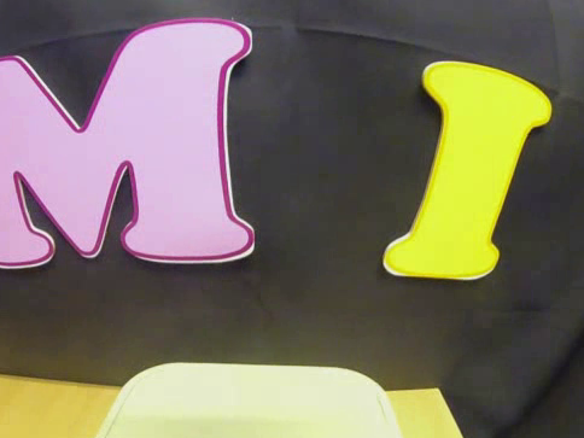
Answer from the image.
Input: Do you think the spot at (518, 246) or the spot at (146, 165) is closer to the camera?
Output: The spot at (146, 165)
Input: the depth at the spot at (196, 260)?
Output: Approx. 42.6 centimetres
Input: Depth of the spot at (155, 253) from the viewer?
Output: Approx. 41.8 centimetres
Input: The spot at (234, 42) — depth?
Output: Approx. 33.1 centimetres
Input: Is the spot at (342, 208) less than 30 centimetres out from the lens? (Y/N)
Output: N
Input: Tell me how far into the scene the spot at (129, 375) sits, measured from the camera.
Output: Approx. 54.2 centimetres
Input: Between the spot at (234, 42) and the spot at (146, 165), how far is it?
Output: Approx. 16.6 centimetres
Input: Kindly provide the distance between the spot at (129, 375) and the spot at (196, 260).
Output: Approx. 30.3 centimetres
